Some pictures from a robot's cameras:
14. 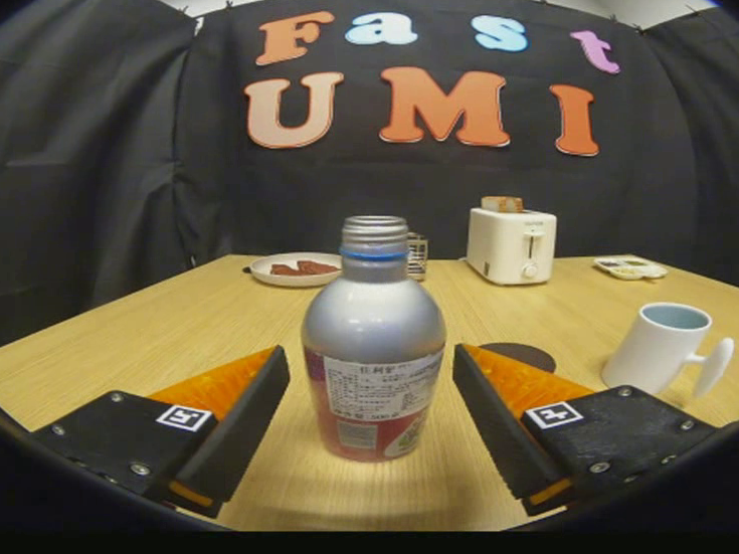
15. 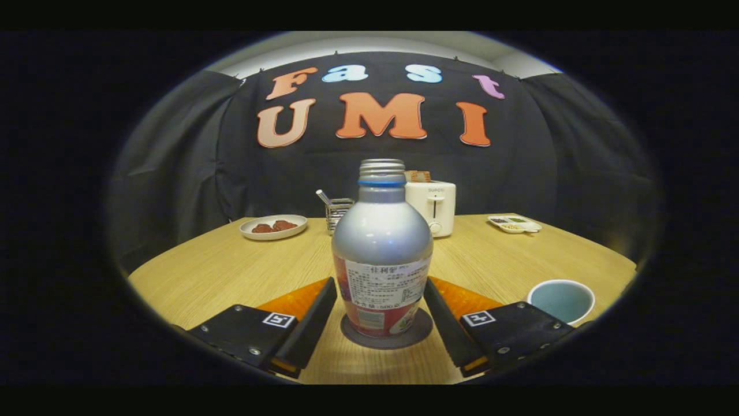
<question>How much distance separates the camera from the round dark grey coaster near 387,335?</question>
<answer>13.0 cm.</answer>
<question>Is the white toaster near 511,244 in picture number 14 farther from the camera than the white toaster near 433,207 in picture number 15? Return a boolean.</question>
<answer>True</answer>
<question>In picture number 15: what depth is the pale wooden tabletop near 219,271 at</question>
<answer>23.8 cm.</answer>
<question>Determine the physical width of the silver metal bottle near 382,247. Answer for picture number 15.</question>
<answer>6.1 cm.</answer>
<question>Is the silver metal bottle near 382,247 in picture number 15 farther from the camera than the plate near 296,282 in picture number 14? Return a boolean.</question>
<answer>False</answer>
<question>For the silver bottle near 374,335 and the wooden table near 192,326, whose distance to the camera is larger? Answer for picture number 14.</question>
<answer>The wooden table.</answer>
